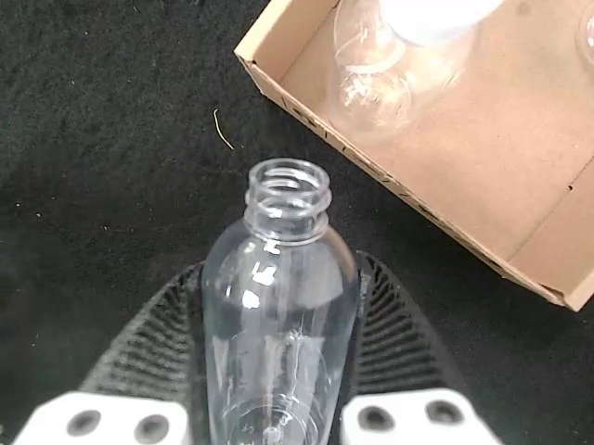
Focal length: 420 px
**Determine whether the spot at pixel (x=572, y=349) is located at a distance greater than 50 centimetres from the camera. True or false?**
False

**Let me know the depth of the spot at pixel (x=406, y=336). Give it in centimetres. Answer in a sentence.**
Measured from the camera, the spot at pixel (x=406, y=336) is 9.7 centimetres away.

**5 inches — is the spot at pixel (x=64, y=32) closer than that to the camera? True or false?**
False

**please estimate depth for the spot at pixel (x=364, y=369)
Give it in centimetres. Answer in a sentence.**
The spot at pixel (x=364, y=369) lies at roughly 9.0 centimetres from the camera.

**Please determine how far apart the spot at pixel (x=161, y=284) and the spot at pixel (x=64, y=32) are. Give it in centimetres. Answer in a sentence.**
The straight-line distance between the spot at pixel (x=161, y=284) and the spot at pixel (x=64, y=32) is 13.6 centimetres.

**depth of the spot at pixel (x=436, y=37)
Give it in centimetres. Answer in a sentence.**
The camera is separated from the spot at pixel (x=436, y=37) by 10.4 centimetres.

